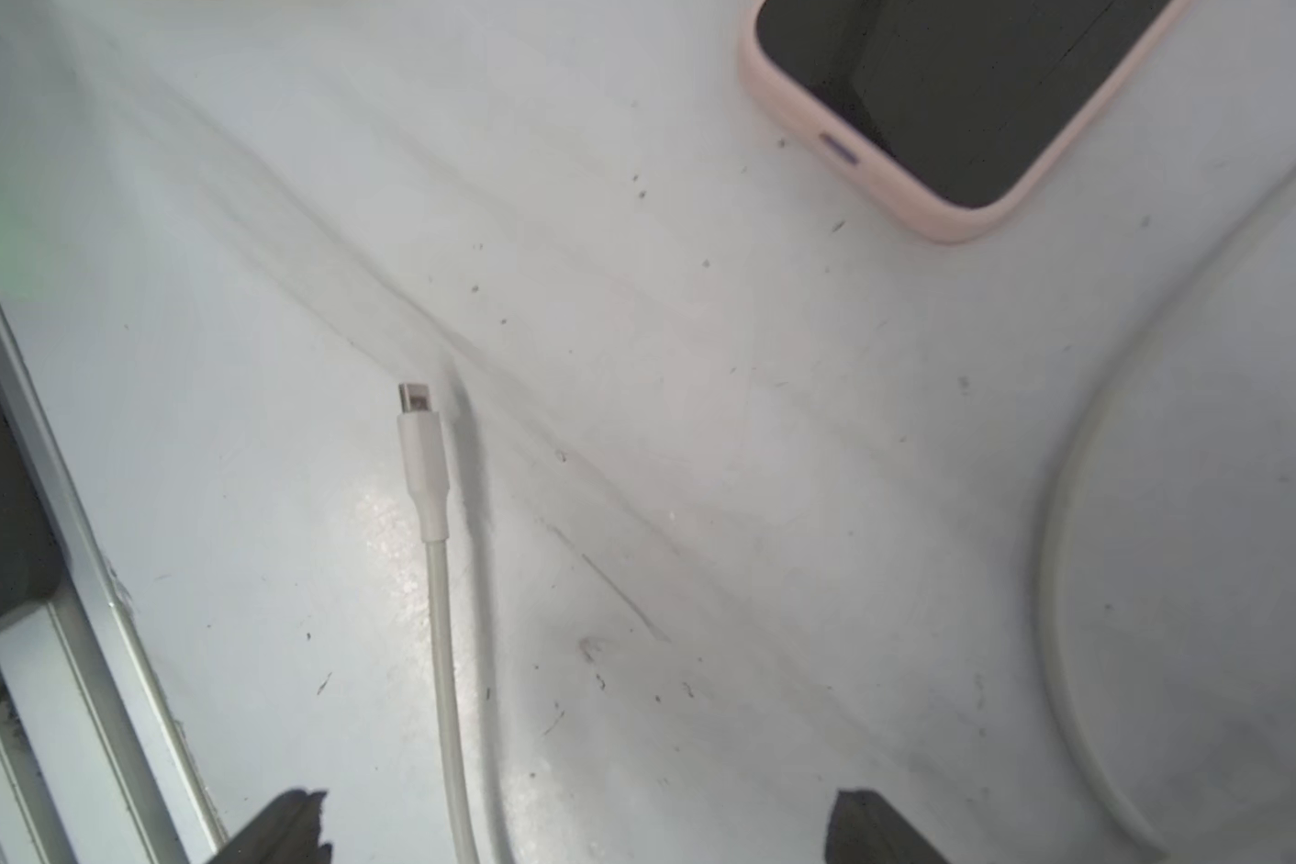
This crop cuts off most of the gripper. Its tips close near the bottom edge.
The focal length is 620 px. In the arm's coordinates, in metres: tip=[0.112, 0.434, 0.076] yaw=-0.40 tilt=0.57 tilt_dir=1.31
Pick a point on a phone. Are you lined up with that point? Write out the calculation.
Phone: pixel (938, 48)
Where the gripper would land: (606, 715)
Gap right in the image ≈ 0.079 m
Gap up in the image ≈ 0.147 m
Image right, in the arm's axes = (cos(yaw), sin(yaw)) = (cos(-0.40), sin(-0.40)) = (0.921, -0.389)
Image up, in the arm's axes = (-sin(yaw), cos(yaw)) = (0.389, 0.921)
Move = gap right · image right + gap up · image up = 0.079 · (0.921, -0.389) + 0.147 · (0.389, 0.921) = (0.130, 0.105) m
Goal = tip + move = (0.112, 0.434) + (0.130, 0.105) = (0.242, 0.539) m
Length of the move = √(0.130² + 0.105²) = 0.167 m
Lined up (within 0.02 m)? 0.167 ≥ 0.02, so no
